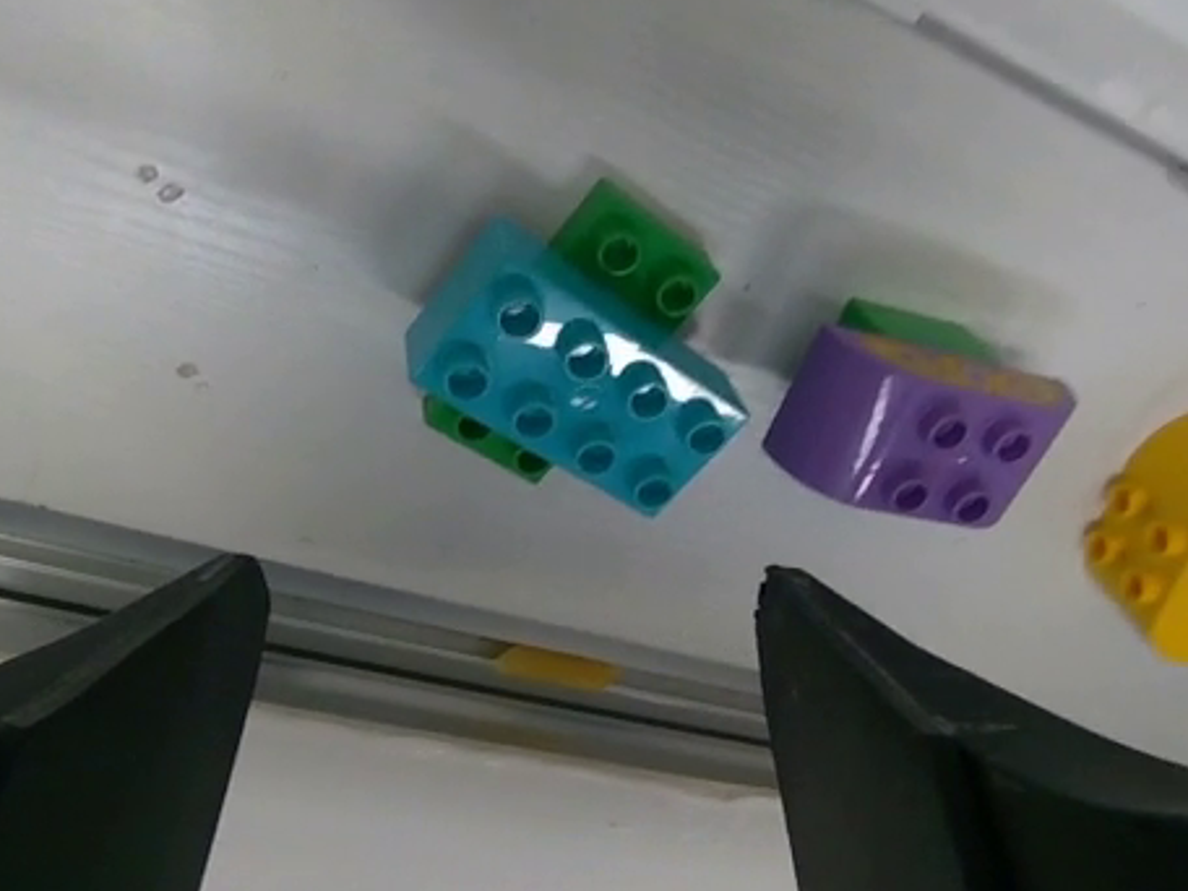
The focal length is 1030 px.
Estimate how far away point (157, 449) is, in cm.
22.6
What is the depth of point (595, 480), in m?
0.211
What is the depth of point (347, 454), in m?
0.235
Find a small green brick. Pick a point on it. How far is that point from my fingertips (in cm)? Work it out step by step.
Where the fingertips would meet: pixel (500, 582), depth ≈ 14.9 cm
Small green brick: pixel (613, 238), depth ≈ 20.0 cm
Forward = object depth - fingertip depth = 20.0 - 14.9 = 5.1 cm
Right of the fingertips ≈ 2.0 cm
Down from the fingertips ≈ -6.1 cm
Total distance = sqrt(forward^2 + right^2 + down^2) = sqrt(5.1^2 + 2.0^2 + (-6.1)^2) = 8.2 cm
